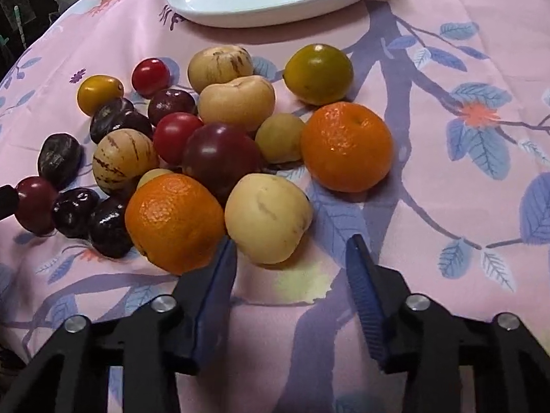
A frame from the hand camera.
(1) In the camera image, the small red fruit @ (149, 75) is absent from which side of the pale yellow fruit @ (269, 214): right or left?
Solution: right
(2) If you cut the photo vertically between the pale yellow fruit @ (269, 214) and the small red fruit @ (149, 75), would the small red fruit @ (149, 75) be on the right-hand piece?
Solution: no
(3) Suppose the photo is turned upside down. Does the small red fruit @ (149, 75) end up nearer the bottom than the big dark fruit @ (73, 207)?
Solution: yes
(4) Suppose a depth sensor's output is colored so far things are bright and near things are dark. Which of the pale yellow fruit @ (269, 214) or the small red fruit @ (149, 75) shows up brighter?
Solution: the small red fruit
